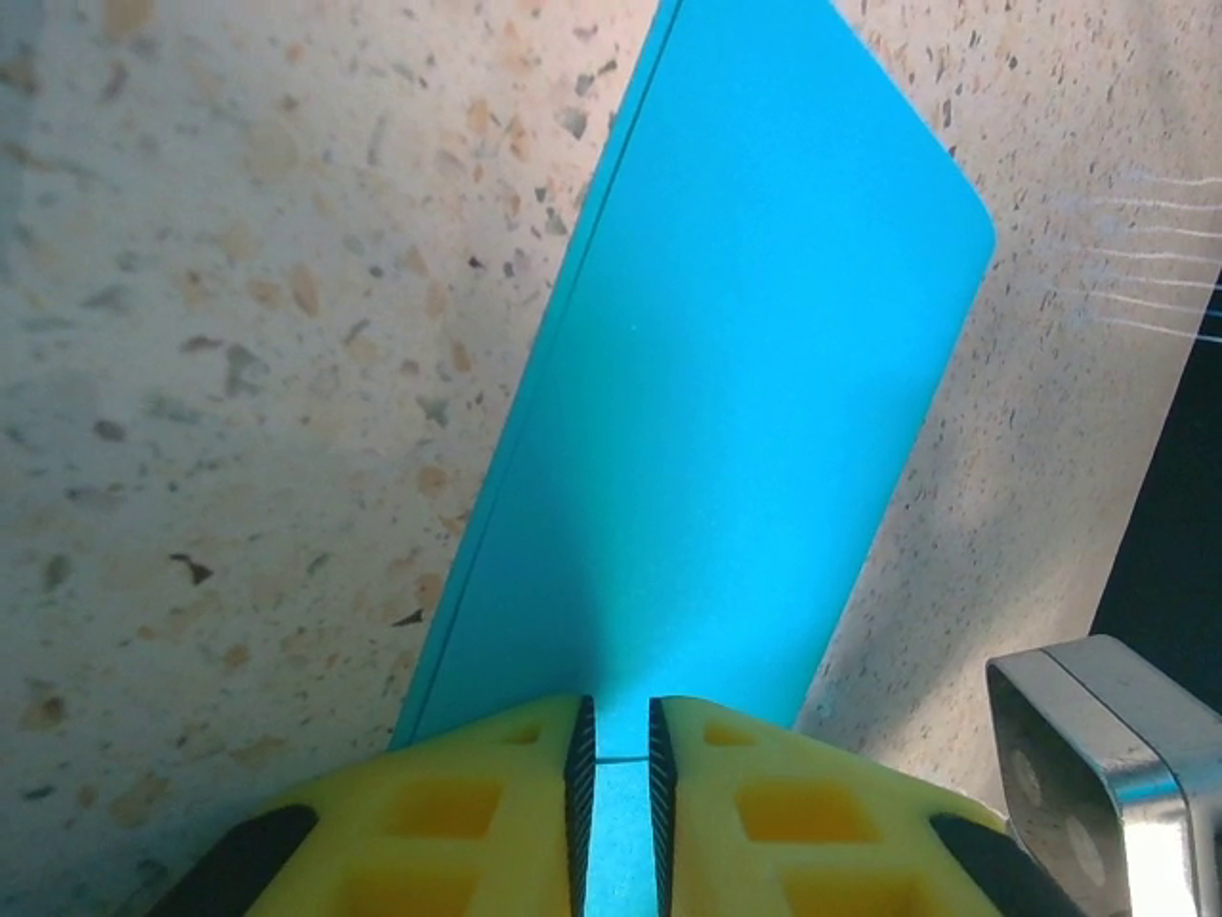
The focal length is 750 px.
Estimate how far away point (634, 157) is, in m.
0.075
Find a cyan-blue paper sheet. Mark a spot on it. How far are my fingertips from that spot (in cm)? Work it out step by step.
Where the fingertips would meet: pixel (621, 730), depth ≈ 9.3 cm
Cyan-blue paper sheet: pixel (783, 243), depth ≈ 9.9 cm
Ahead = object depth - fingertip depth = 9.9 - 9.3 = 0.6 cm
Right of the fingertips ≈ 2.2 cm
Down from the fingertips ≈ -6.3 cm
Distance = sqrt(ahead^2 + right^2 + down^2) = sqrt(0.6^2 + 2.2^2 + (-6.3)^2) = 6.7 cm
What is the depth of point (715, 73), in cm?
8.0
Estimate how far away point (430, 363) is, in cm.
6.5
